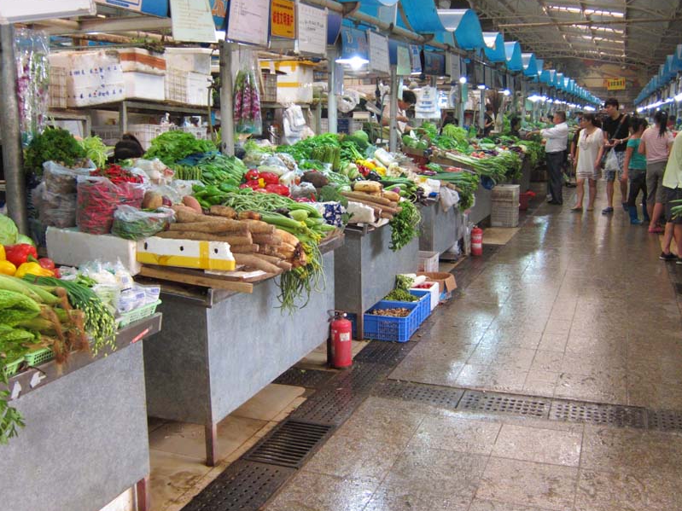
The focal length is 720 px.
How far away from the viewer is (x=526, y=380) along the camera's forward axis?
5149 mm

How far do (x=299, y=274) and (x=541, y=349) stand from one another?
2.47 m

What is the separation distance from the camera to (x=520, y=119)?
1796 cm

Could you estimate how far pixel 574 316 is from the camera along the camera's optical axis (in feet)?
21.9

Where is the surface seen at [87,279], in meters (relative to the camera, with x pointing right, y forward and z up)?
(-1.08, 3.10, -0.10)

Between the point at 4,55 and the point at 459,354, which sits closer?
the point at 4,55

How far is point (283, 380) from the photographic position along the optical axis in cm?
522

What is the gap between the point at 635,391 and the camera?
4.89 meters

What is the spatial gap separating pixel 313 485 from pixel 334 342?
5.73ft

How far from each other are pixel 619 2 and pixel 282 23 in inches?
712

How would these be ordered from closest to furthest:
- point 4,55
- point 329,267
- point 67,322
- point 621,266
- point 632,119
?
point 67,322 → point 4,55 → point 329,267 → point 621,266 → point 632,119

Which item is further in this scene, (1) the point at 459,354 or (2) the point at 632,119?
(2) the point at 632,119

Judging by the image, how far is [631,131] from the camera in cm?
1286

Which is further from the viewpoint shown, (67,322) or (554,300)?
(554,300)

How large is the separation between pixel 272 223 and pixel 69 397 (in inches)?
69.9

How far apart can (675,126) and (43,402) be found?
23812 mm

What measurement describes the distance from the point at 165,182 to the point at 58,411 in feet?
7.01

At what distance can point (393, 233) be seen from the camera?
632 centimetres

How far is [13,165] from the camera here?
3908 mm

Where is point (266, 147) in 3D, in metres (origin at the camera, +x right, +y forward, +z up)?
(-0.70, 6.77, 1.02)

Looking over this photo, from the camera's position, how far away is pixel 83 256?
3.83 m

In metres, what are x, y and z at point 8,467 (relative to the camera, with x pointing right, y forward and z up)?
(-1.17, 2.56, -0.75)

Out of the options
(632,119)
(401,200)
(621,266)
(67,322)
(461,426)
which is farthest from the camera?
(632,119)
